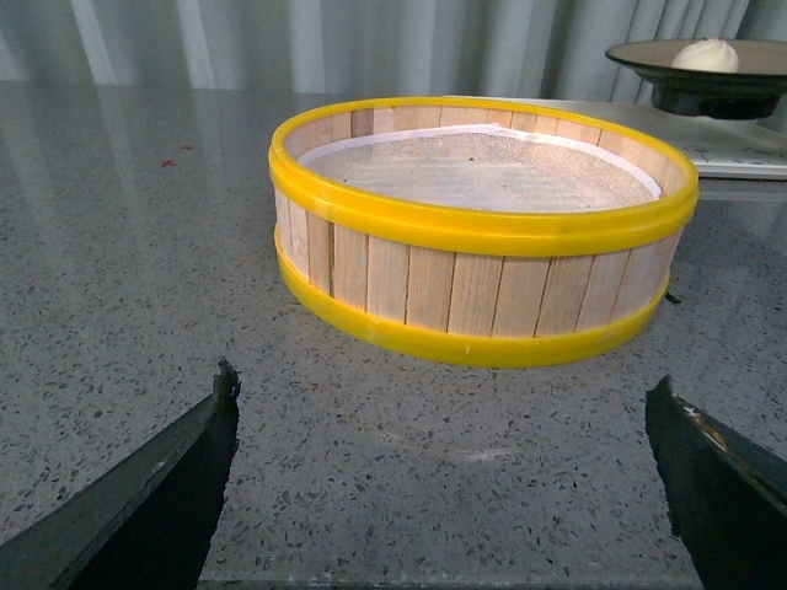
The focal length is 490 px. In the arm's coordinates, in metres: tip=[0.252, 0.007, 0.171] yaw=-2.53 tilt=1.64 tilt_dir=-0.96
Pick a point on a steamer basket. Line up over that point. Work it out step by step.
Steamer basket: at (422, 279)
Where the gripper would land: (420, 585)
Error right in the picture ≈ 0.003 m
Error up in the picture ≈ 0.092 m
Picture right, in the arm's axes = (cos(yaw), sin(yaw)) = (cos(-2.53), sin(-2.53)) = (-0.819, -0.574)
Picture up, in the arm's axes = (-sin(yaw), cos(yaw)) = (0.574, -0.819)
Move = error right × picture right + error up × picture up = 0.003 × (-0.819, -0.574) + 0.092 × (0.574, -0.819) = (0.050, -0.077) m
New position = tip + move = (0.252, 0.007) + (0.050, -0.077) = (0.302, -0.070) m
Distance to move = √(0.050² + (-0.077)²) = 0.092 m
Lined up to begin with (within 0.02 m)? 0.092 ≥ 0.02, so no
